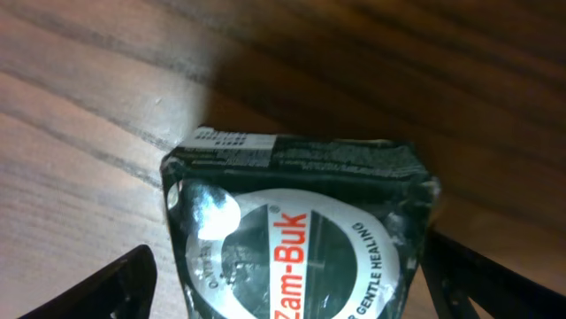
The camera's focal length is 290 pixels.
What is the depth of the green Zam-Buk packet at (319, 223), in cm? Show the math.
Physical size ≈ 6.1 cm
Endpoints: (168, 223), (426, 223)
Size in the image = 426 - 168 = 258 px
Depth = focal length × physical size / size in the image = 290 × 6.1 / 258 = 6.9 cm
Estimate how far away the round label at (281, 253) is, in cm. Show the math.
Physical size ≈ 5.3 cm
Endpoints: (186, 253), (397, 253)
Size in the image = 397 - 186 = 211 px
Depth = focal length × physical size / size in the image = 290 × 5.3 / 211 = 7.3 cm
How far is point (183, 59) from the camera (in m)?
0.078
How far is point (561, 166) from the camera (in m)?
0.081
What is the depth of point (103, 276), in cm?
7.3
